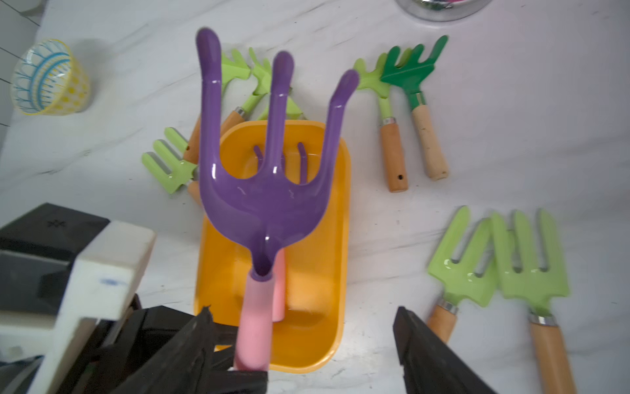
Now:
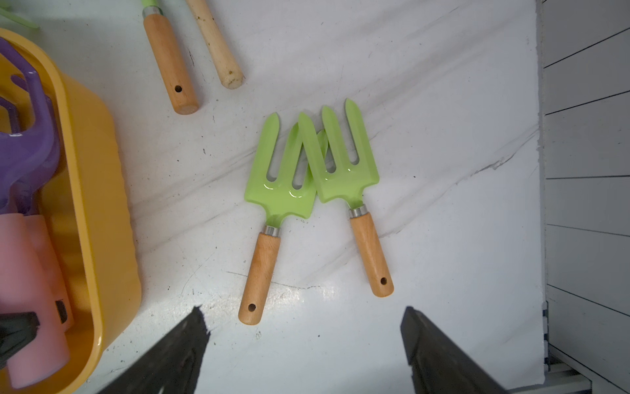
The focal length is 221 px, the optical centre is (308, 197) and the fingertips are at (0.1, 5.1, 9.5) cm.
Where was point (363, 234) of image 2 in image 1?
[549, 345]
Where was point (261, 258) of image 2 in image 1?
[440, 330]
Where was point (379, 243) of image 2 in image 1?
[567, 361]
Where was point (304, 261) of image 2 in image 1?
[470, 345]
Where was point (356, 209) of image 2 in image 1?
[542, 317]
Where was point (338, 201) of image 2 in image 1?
[519, 301]
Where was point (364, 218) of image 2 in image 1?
[552, 329]
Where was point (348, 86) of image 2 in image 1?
[543, 197]
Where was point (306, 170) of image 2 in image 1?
[490, 262]
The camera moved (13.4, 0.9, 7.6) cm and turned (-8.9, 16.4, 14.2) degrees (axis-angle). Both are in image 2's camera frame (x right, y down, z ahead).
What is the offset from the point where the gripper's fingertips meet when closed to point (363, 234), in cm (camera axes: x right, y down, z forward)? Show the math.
Same point in image 1: (549, 345)
Lens distortion: small
With the camera's turn undone = (549, 345) rotated by (8.9, -16.4, -14.2) degrees = (449, 236)
Parallax in x = 449 - 363 = 86 px
Pixels from centre = 449 - 308 = 141 px
Depth = (focal length * move right - pixels from centre * move ahead) / parallax = (221 * 13.4 - 141 * 7.6) / 86 = (2961.4 - 1071.6) / 86 = 1889.8 / 86 = 22.0 cm
Right of the camera ≈ 5.5 cm
Down from the camera ≈ 3.5 cm
Offset = (right, down, depth) - fingertips = (5.5, 3.5, 22.0) - (0.1, 5.1, 9.5) = (5.4, -1.6, 12.5) cm
Between the fingers? no
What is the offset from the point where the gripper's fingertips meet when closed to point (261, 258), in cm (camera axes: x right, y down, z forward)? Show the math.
Same point in image 1: (440, 330)
Lens distortion: small
With the camera's turn undone = (440, 330) rotated by (8.9, -16.4, -14.2) degrees = (379, 252)
Parallax in x = 379 - 261 = 118 px
Pixels from centre = 379 - 308 = 71 px
Depth = (focal length * move right - pixels from centre * move ahead) / parallax = (221 * 13.4 - 71 * 7.6) / 118 = (2961.4 - 539.6) / 118 = 2421.8 / 118 = 20.5 cm
Right of the camera ≈ -4.4 cm
Down from the camera ≈ 5.3 cm
Offset = (right, down, depth) - fingertips = (-4.4, 5.3, 20.5) - (0.1, 5.1, 9.5) = (-4.5, 0.2, 11.0) cm
Between the fingers? no
